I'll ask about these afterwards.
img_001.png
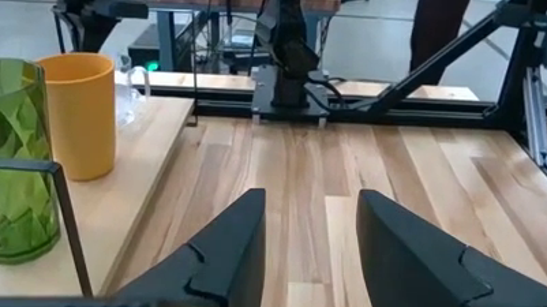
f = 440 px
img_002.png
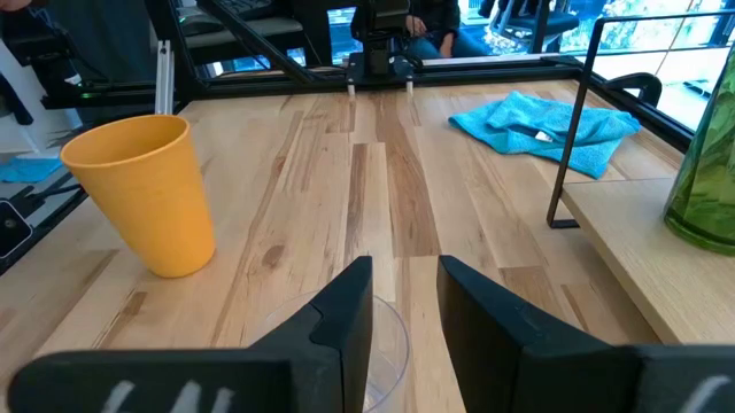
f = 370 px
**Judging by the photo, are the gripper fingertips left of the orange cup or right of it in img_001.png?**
Right

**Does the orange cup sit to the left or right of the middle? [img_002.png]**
Left

